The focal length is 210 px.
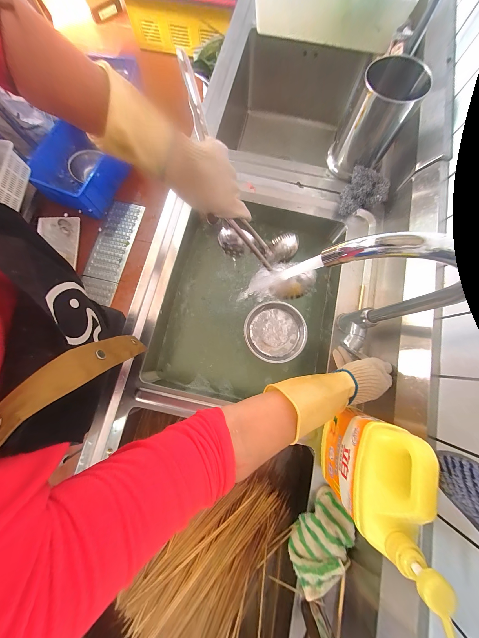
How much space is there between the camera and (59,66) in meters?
0.213

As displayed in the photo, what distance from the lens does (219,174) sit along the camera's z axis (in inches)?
11.98

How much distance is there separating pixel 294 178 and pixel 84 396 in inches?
29.09

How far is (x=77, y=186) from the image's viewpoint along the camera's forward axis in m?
1.406

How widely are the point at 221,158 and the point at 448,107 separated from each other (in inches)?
22.25

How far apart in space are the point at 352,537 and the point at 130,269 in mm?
1549

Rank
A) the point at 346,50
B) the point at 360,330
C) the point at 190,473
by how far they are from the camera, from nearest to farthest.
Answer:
the point at 190,473 → the point at 360,330 → the point at 346,50

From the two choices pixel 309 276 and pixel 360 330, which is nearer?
pixel 309 276

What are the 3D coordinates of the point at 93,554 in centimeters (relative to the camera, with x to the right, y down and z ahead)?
(-9.3, 15.1, 13.1)

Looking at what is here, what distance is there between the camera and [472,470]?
222mm

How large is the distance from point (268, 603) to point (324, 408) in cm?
61.0

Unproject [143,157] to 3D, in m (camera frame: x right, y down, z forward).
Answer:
(-0.126, -0.213, 0.270)

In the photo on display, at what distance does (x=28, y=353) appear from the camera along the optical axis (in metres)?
0.182

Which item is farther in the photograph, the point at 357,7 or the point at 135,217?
the point at 135,217

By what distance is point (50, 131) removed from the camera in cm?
134.0

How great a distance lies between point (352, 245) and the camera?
0.692ft

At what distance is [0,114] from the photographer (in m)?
1.191

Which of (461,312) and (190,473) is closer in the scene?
(190,473)

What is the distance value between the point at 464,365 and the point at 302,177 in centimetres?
54.1

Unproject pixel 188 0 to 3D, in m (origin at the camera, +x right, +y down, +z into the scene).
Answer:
(-0.345, -2.137, 1.376)

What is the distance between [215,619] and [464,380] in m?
0.617

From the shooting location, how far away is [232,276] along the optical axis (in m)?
0.599

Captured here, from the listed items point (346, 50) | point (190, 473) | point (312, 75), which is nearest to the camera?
point (190, 473)
